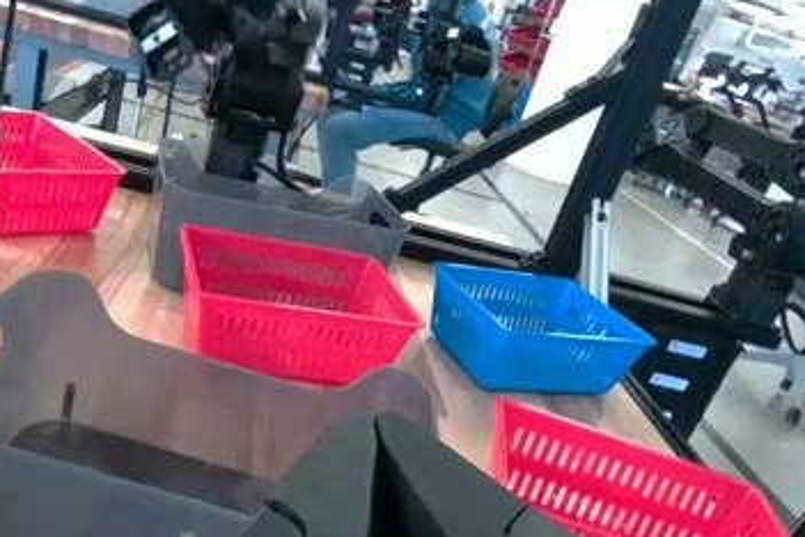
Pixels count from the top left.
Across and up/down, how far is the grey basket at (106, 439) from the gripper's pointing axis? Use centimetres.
Left 12.0 cm, down 13.3 cm.
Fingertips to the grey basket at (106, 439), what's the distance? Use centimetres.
Approximately 30.1 cm.
